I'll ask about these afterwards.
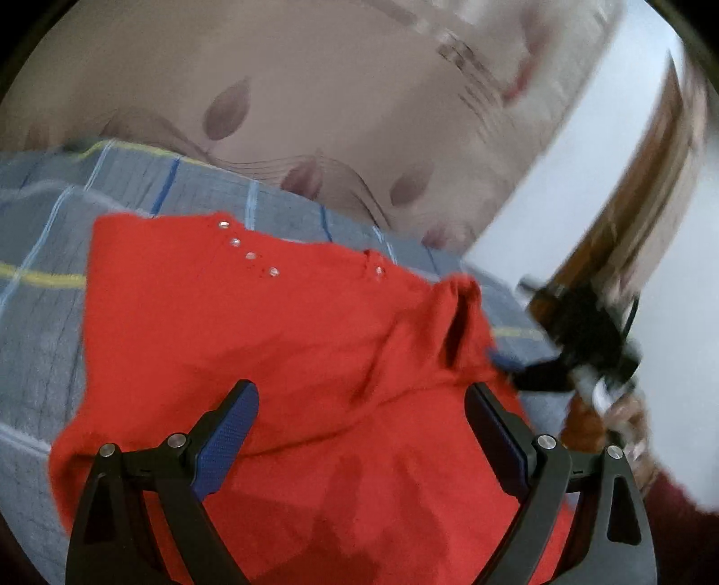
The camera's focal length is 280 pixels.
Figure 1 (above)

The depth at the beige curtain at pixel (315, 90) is 26.0 cm.
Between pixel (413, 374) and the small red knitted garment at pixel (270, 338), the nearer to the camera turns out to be the small red knitted garment at pixel (270, 338).
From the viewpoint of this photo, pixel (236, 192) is 27.5 cm away.
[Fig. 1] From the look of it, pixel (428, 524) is 11.7 cm from the camera.
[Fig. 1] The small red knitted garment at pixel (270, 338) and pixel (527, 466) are 15.3 cm apart.
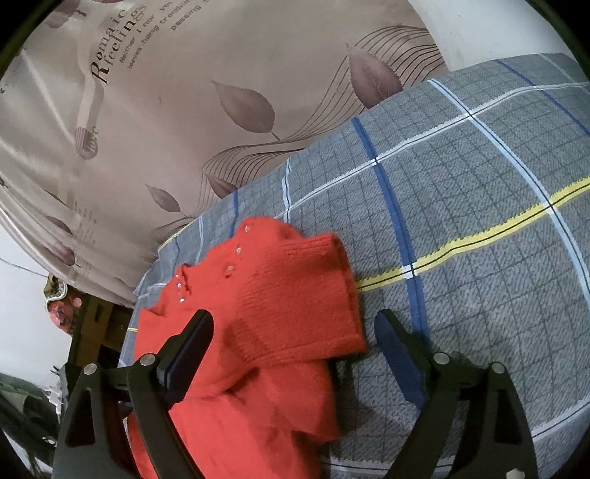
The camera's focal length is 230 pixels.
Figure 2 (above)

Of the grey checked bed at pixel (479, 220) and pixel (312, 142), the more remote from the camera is pixel (312, 142).
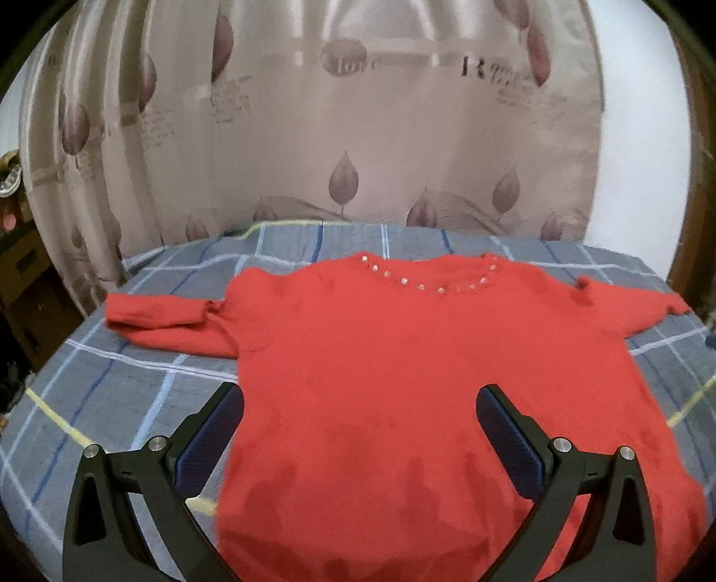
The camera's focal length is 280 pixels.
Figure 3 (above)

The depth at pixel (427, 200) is 44.1 cm.
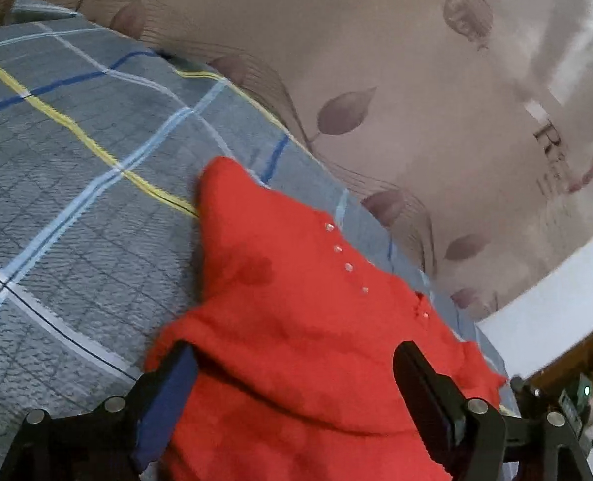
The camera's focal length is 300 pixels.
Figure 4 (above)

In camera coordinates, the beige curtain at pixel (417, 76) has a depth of 31.8 cm.
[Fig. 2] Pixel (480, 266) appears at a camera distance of 8.7 cm.
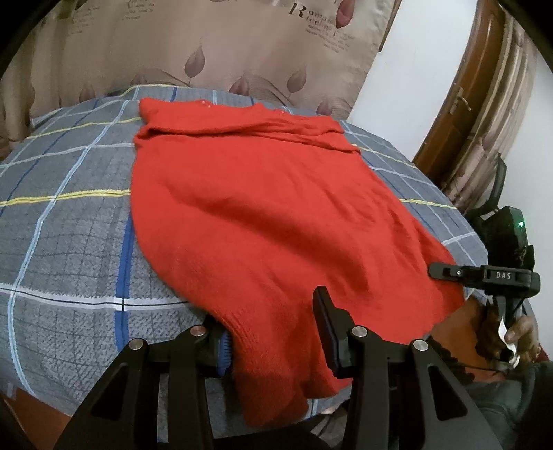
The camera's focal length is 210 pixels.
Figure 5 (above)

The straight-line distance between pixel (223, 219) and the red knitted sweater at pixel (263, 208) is 3.1 cm.
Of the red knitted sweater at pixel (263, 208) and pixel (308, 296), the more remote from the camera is the red knitted sweater at pixel (263, 208).
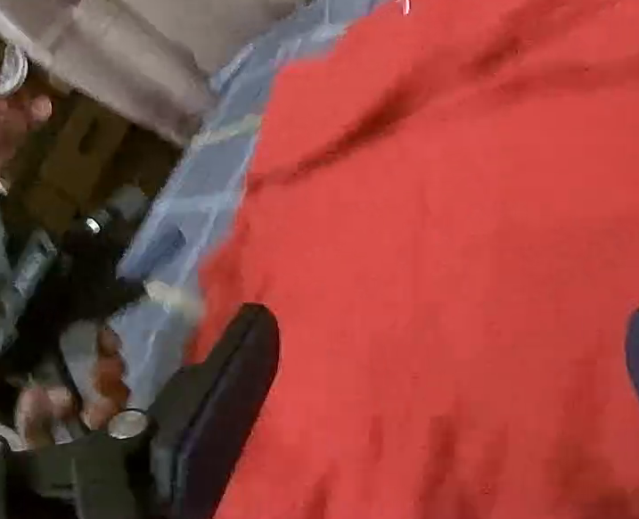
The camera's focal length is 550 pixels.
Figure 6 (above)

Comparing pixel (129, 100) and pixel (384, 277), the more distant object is pixel (129, 100).
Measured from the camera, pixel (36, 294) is 32.2 cm away.
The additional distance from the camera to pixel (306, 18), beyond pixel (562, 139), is 44.2 cm.
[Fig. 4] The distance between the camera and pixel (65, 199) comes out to 11.9 cm.
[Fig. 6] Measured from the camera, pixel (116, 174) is 125.6 cm away.
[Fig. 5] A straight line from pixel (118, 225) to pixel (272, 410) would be 16.2 cm long.
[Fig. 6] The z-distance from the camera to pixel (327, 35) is 56.4 cm.
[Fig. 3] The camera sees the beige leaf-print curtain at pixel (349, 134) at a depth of 38.8 cm.
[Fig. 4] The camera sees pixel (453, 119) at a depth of 33.9 cm.
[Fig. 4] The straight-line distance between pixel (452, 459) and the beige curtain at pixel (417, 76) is 38.6 cm.
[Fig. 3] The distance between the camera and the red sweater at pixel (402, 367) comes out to 20.0 cm.
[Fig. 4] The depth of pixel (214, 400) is 11.0 cm.
